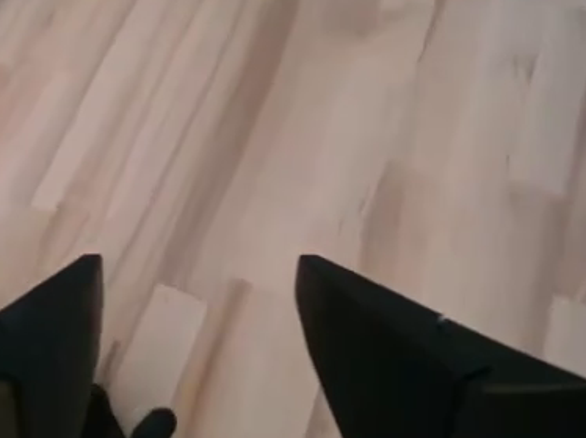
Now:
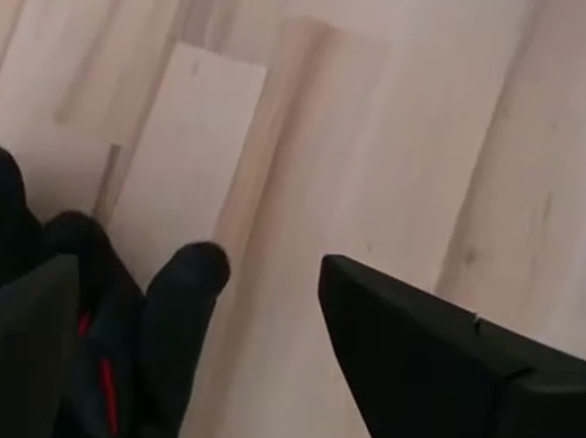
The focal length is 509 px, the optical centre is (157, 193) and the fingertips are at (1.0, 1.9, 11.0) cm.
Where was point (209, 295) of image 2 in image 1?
out of view
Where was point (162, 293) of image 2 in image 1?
out of view
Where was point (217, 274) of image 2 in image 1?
[169, 427]
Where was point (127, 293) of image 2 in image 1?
out of view
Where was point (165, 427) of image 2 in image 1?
out of view
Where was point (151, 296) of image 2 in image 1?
out of view
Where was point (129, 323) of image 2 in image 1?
out of view
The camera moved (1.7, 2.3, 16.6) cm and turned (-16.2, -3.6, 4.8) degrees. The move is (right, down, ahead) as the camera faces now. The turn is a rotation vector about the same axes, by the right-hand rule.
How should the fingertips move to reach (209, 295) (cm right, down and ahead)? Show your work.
Same point in image 1: out of view, so can't triangulate
Depth by eye ~ 16.2 cm
Right of the camera = (x - centre x) * depth / focal length = (209 - 157) * 16.2 / 509 = 1.7 cm
Down from the camera = (y - centre y) * depth / focal length = (295 - 193) * 16.2 / 509 = 3.2 cm
Offset = (right, down, depth) - fingertips = (1.7, 3.2, 16.2) - (1.0, 1.9, 11.0) = (0.7, 1.3, 5.2) cm
If I closed now, would that point be between the fingertips? no
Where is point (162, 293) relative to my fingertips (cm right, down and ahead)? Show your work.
Same point in image 1: out of view, so can't triangulate
Depth by eye ~ 16.4 cm
Right of the camera = (x - centre x) * depth / focal length = (162 - 157) * 16.4 / 509 = 0.2 cm
Down from the camera = (y - centre y) * depth / focal length = (293 - 193) * 16.4 / 509 = 3.2 cm
Offset = (right, down, depth) - fingertips = (0.2, 3.2, 16.4) - (1.0, 1.9, 11.0) = (-0.8, 1.3, 5.4) cm
If I closed now, would that point be between the fingertips? no
